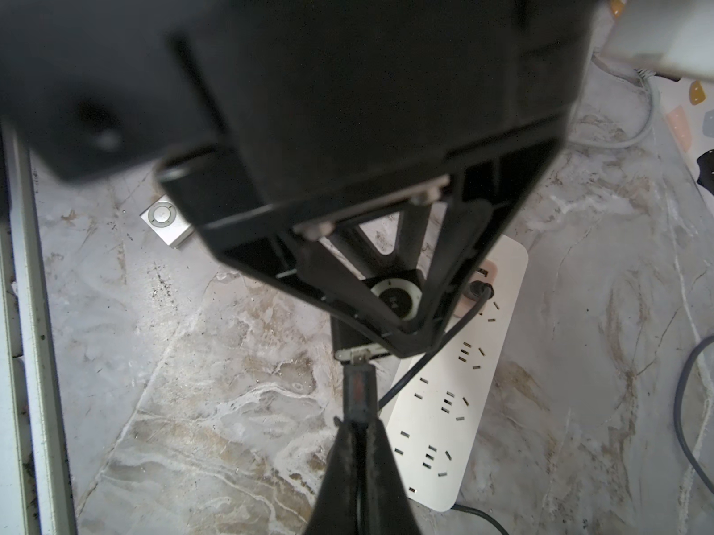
Compare the depth of the spot at pixel (615, 219) and the spot at pixel (491, 243). Which is farther?
spot at pixel (615, 219)
Compare the depth of the spot at pixel (167, 443) and the spot at pixel (683, 513). Which is farther?
spot at pixel (683, 513)
Compare the depth of the spot at pixel (550, 471) and the spot at pixel (365, 497). Which is farther?
spot at pixel (550, 471)
How far apart, point to point, are the spot at pixel (615, 219) and the spot at pixel (167, 443)? Answer in centimetres.
50.0
What's the distance from my viewpoint to the spot at pixel (492, 302)? Answer in centimetres.
27.3
What's the length of the vector from the spot at pixel (365, 497) to the spot at pixel (491, 243)? Answer in centimetres.
6.4
what's the real distance the spot at pixel (550, 471) to the spot at pixel (683, 513)
Answer in centimetres.
14.3
